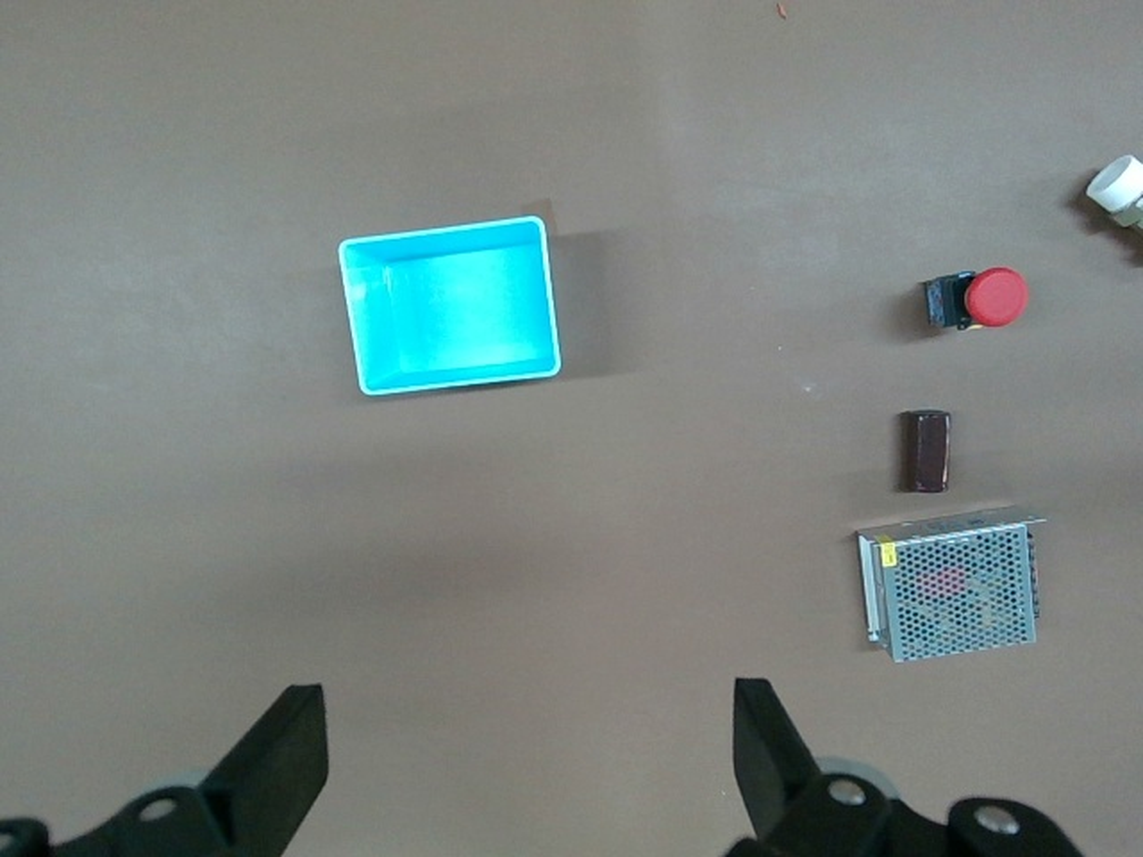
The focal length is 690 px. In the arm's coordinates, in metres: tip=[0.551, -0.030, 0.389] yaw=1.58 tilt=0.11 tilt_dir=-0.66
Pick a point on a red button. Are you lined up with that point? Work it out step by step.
Red button: at (997, 293)
Where the gripper would land: (598, 427)
Error right in the picture ≈ 0.267 m
Error up in the picture ≈ 0.100 m
Picture right, in the arm's axes = (cos(yaw), sin(yaw)) = (cos(1.58), sin(1.58)) = (-0.009, 1.000)
Picture up, in the arm's axes = (-sin(yaw), cos(yaw)) = (-1.000, -0.009)
Move = error right × picture right + error up × picture up = 0.267 × (-0.009, 1.000) + 0.100 × (-1.000, -0.009) = (-0.102, 0.266) m
Target = tip + move = (0.551, -0.030) + (-0.102, 0.266) = (0.449, 0.236) m
Distance to move = √((-0.102)² + 0.266²) = 0.285 m
Lined up (within 0.02 m)? 0.285 ≥ 0.02, so no
